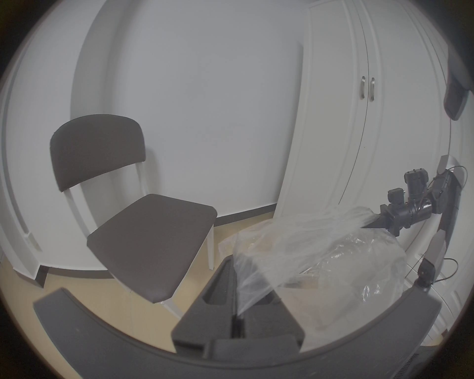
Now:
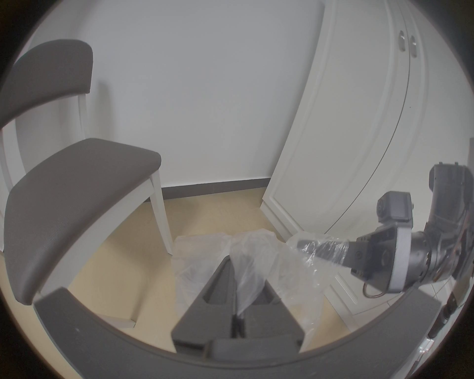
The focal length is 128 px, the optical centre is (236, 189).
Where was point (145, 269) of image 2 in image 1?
[195, 281]
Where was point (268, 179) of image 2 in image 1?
[274, 204]
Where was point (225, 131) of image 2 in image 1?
[239, 176]
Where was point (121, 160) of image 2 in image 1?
[197, 214]
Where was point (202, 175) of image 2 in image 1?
[225, 209]
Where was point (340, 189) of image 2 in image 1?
[323, 209]
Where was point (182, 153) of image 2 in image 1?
[210, 196]
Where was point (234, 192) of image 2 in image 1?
[249, 219]
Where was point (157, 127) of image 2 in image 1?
[192, 180]
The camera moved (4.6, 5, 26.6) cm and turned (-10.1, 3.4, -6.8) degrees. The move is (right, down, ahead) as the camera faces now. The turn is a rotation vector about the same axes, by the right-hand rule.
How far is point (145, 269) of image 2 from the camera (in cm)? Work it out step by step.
Same point in image 1: (195, 281)
Lens distortion: too large to triangulate
Estimated depth ≈ 39.3 cm
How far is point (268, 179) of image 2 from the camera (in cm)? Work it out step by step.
Same point in image 1: (274, 204)
Lens distortion: small
With the camera's turn undone = (274, 204) rotated by (10.1, -3.4, 6.8) degrees = (265, 185)
Disparity in y = 185 − 179 = 6 px, too small to triangulate
Estimated depth ≈ 105.4 cm
